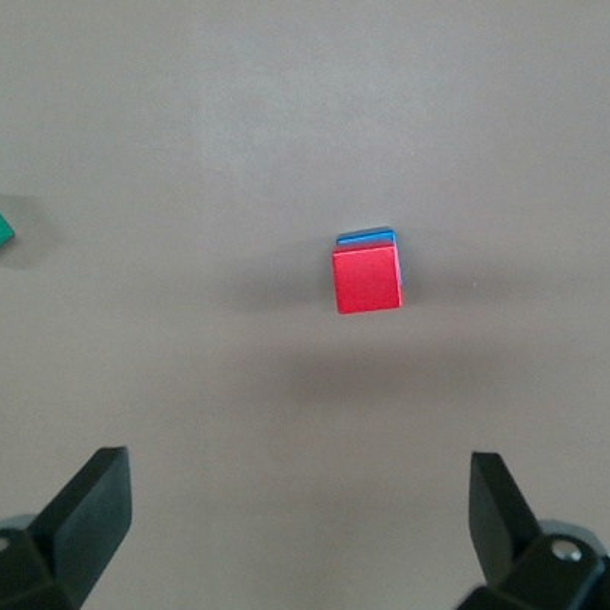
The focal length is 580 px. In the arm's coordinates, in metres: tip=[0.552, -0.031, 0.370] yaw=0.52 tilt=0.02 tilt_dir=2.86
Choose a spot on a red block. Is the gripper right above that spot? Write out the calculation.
Red block: pixel (367, 284)
Where the gripper would land: (331, 294)
Offset right in the image ≈ 0.027 m
Offset up in the image ≈ 0.007 m
Image right, in the arm's axes = (cos(yaw), sin(yaw)) = (cos(0.52), sin(0.52)) = (0.868, 0.497)
Image up, in the arm's axes = (-sin(yaw), cos(yaw)) = (-0.497, 0.868)
Move = offset right × image right + offset up × image up = 0.027 × (0.868, 0.497) + 0.007 × (-0.497, 0.868) = (0.020, 0.019) m
Target = tip + move = (0.552, -0.031) + (0.020, 0.019) = (0.572, -0.012) m
Length of the move = √(0.020² + 0.019²) = 0.028 m
Lined up (within 0.02 m)? 0.028 ≥ 0.02, so no
